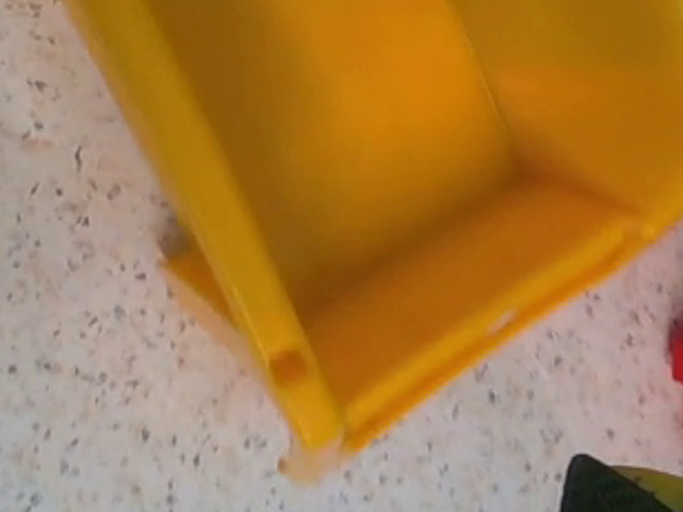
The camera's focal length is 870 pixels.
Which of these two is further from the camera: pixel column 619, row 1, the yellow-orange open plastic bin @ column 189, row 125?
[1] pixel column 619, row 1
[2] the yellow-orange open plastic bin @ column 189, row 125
[1]

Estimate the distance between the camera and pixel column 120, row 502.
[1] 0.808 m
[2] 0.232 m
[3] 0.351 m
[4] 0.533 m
[2]

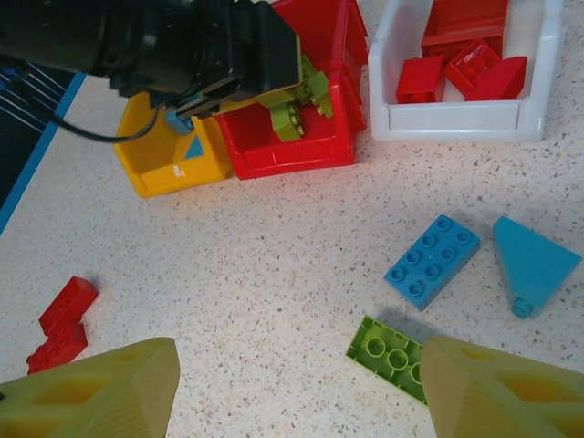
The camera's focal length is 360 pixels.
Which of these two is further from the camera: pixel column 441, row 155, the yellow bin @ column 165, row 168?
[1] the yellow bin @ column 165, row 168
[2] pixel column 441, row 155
[1]

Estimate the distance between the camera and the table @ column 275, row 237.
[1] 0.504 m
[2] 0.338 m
[2]

